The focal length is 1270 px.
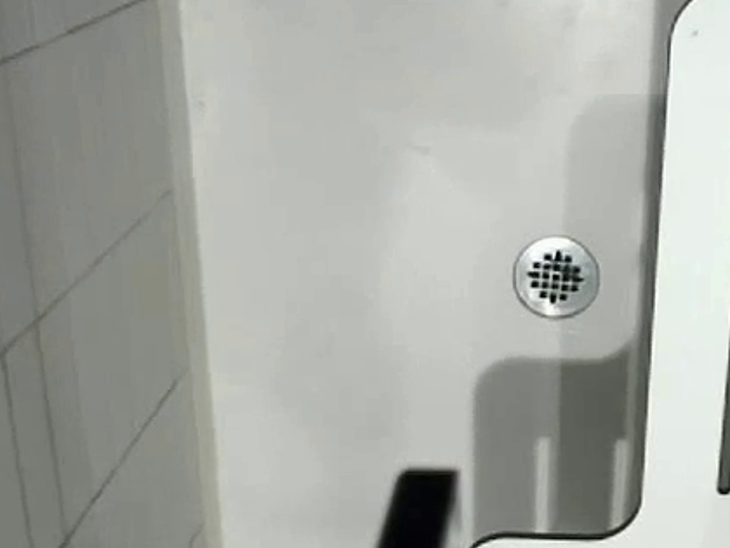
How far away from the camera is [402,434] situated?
178.1 centimetres

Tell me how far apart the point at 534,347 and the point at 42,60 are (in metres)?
0.762

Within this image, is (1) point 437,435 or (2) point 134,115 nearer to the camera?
(2) point 134,115

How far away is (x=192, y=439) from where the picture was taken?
5.654 ft

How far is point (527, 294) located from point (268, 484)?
18.33 inches

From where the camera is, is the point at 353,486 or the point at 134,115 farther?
the point at 353,486

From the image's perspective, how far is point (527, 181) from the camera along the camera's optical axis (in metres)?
1.646

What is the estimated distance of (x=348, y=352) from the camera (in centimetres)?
175.5

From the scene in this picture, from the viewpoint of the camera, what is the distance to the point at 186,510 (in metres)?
1.710

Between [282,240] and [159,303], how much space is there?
211 mm

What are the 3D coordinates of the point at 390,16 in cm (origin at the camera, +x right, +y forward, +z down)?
(3.6, 161.0, -31.3)

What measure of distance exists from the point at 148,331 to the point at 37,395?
0.326m

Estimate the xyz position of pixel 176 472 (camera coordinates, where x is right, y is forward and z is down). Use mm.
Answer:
(-233, 1653, 252)

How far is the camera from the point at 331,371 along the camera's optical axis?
69.60 inches

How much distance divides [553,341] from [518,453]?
175 millimetres

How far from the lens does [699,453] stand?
3.913 ft

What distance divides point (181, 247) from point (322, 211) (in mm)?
183

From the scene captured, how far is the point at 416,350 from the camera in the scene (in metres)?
1.739

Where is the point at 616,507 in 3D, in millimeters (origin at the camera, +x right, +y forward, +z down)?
(356, 1775, 332)

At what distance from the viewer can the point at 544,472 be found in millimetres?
1772
